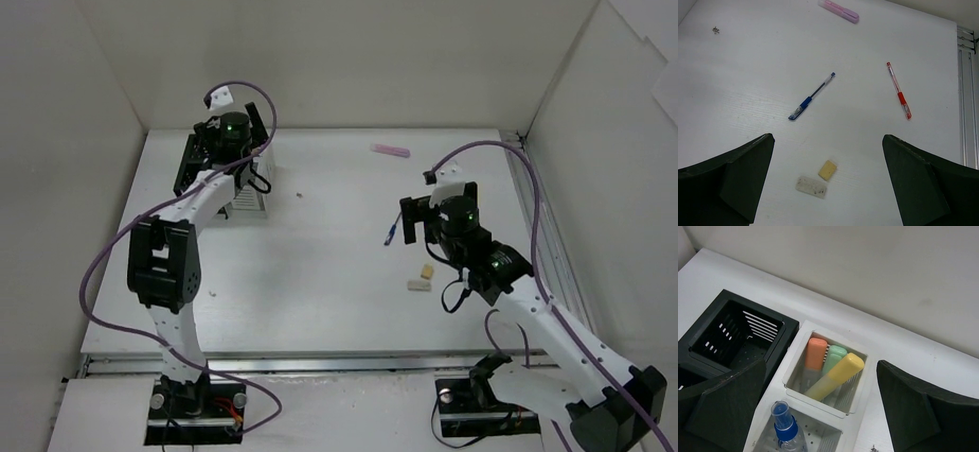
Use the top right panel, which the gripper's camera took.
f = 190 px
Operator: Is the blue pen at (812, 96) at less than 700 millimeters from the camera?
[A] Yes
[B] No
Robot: A
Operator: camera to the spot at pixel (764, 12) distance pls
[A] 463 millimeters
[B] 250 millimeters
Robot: A
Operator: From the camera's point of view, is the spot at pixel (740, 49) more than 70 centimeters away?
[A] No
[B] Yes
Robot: A
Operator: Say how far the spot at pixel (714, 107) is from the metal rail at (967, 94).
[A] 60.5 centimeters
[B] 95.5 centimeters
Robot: A
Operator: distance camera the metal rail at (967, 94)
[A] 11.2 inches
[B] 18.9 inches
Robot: B
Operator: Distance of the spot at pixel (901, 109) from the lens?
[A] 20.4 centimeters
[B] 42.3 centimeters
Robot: B
